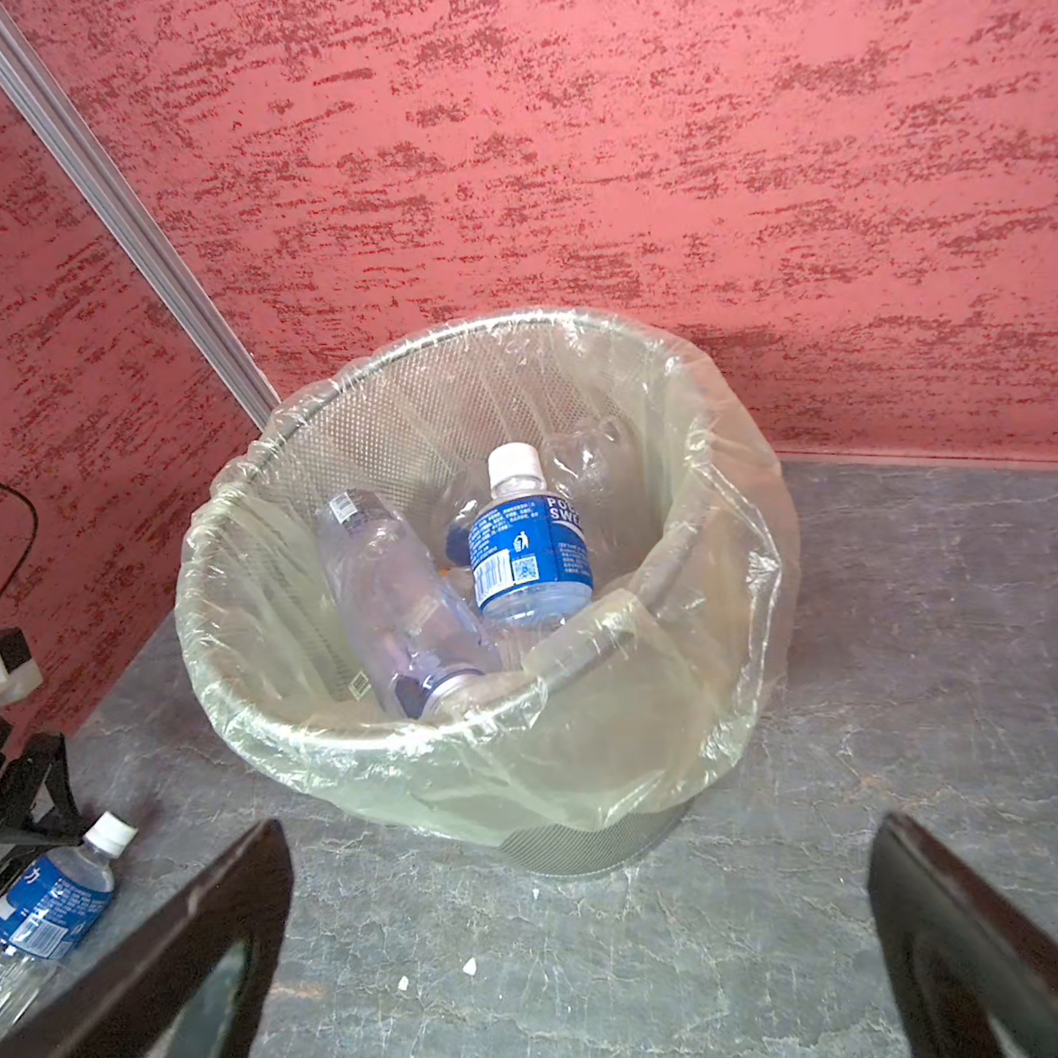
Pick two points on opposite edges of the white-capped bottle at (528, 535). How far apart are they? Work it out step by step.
Actual size ~ 5.8 cm
Endpoints: (470, 543), (581, 528)
Size in the image = sqrt((581 - 470)**2 + (543 - 528)**2) = 112 px
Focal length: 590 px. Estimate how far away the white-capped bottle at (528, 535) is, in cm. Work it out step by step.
Distance = focal length * actual size / size in the image = 590 * 5.8 / 112 = 30.6 cm
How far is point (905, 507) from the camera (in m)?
0.547
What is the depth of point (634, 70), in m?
0.431
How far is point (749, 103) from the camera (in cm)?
42.4
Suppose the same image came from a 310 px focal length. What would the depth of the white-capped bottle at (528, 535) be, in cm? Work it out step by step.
Distance = focal length * actual size / size in the image = 310 * 5.8 / 112 = 16.1 cm
